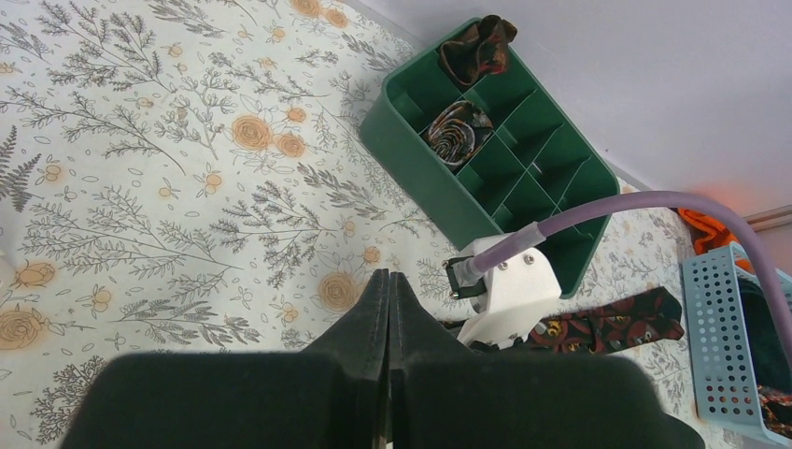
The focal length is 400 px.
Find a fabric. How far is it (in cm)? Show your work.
Position in the image: (473, 55)
Opposite edges: (467, 29), (493, 73)
Apparent size = √((493 − 467)² + (73 − 29)²) = 51 px
Actual size ≈ 6.4 cm
Distance = focal length × actual size / apparent size = 400 × 6.4 / 51 = 50.2 cm
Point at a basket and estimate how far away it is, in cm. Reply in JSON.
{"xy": [724, 378], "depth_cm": 59.3}
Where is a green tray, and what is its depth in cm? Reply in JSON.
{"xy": [502, 201], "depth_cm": 45.3}
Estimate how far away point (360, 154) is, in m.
0.459
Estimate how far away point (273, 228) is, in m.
0.385
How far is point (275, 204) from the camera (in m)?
0.393
